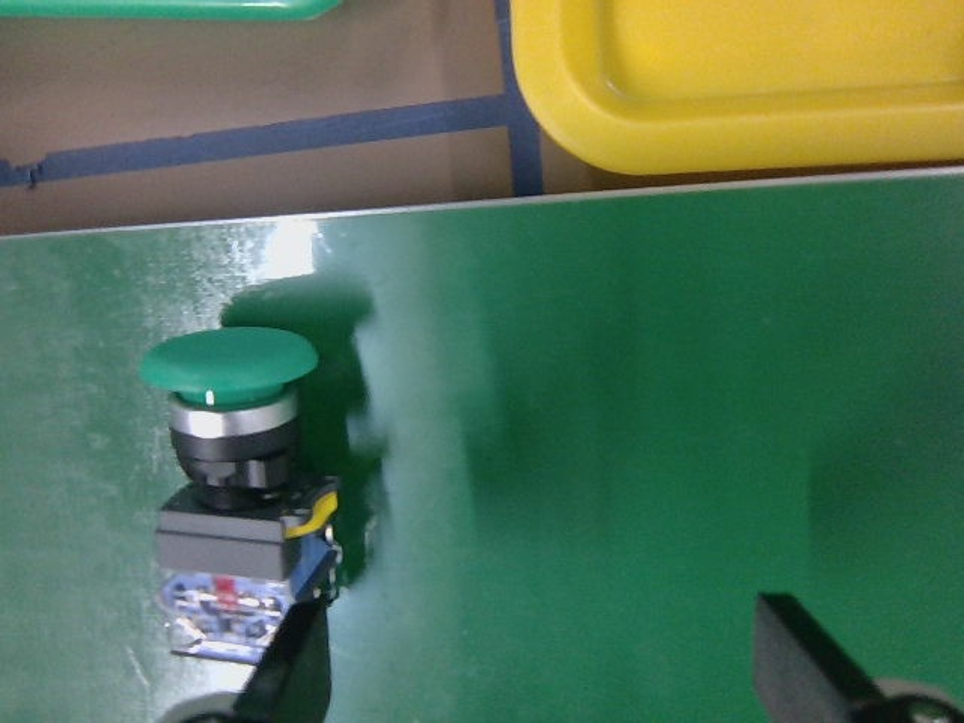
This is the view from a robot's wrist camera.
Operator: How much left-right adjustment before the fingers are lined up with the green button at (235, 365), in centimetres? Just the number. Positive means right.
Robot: -6.9
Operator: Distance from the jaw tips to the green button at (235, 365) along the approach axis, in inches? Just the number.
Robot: 0.2
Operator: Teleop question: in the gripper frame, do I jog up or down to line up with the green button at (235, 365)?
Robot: up
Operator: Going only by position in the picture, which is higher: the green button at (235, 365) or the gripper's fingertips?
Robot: the green button at (235, 365)
